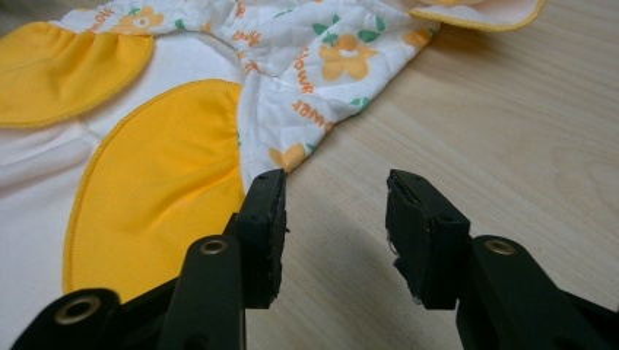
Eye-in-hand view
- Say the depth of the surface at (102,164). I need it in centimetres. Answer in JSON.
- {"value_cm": 14.7}
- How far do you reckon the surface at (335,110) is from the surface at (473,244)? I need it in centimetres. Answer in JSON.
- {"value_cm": 9.6}
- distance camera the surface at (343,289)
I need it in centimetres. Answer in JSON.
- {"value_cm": 11.7}
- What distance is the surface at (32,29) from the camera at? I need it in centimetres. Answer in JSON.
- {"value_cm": 20.5}
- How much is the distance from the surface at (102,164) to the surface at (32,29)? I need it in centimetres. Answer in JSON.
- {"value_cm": 13.4}
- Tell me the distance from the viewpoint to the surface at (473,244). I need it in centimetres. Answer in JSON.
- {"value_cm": 6.6}
